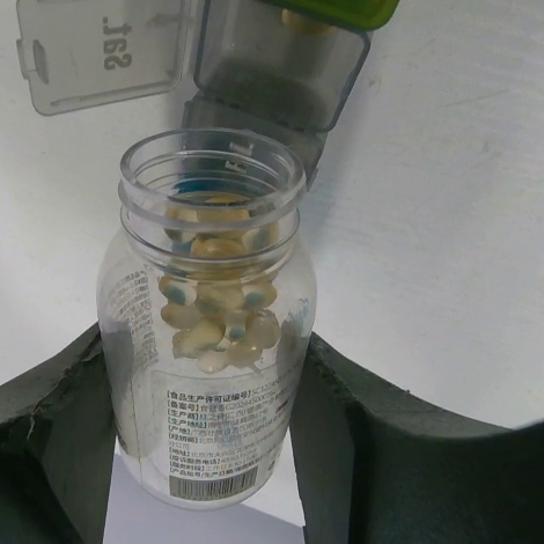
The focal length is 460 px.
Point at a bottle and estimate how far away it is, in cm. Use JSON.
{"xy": [206, 288], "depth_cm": 8.9}
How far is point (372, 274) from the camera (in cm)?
18.1
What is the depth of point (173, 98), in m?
0.150
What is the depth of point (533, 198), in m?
0.132
